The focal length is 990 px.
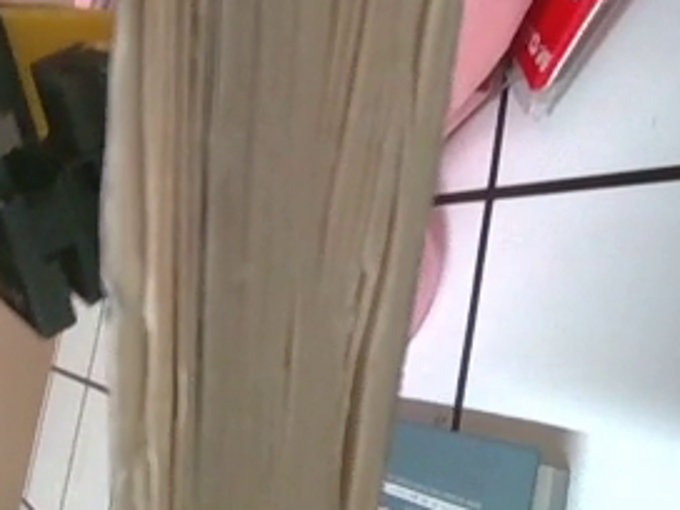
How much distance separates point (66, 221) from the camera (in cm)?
23.9

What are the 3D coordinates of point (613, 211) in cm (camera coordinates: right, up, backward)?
(7.0, 1.2, -26.5)

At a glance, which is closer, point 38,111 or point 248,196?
point 248,196

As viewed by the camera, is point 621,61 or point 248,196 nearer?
point 248,196

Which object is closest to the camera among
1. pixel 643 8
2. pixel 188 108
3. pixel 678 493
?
pixel 188 108

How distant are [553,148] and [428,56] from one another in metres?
0.250

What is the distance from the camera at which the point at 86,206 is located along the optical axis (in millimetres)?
242

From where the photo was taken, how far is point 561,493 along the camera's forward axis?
10.15 inches

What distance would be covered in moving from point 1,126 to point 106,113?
0.083 ft

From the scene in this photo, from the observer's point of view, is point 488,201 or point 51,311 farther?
point 488,201

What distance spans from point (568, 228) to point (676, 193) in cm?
3.6

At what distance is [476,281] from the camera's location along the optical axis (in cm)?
30.9

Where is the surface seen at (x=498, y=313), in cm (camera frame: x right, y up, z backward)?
(4.5, -1.7, -29.6)

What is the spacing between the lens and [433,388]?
31.5 centimetres

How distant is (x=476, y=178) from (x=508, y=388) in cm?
7.0

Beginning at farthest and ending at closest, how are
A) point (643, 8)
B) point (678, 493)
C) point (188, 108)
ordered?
point (643, 8)
point (678, 493)
point (188, 108)

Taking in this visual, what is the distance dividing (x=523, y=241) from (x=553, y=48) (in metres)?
0.055

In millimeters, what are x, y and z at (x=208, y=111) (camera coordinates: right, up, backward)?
(-6, 7, -46)

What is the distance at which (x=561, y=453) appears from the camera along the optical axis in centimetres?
26.4

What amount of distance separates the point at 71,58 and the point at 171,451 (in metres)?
0.211

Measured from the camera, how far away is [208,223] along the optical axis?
0.154ft

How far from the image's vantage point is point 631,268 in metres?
0.255

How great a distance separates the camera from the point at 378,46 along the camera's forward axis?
4.7 centimetres
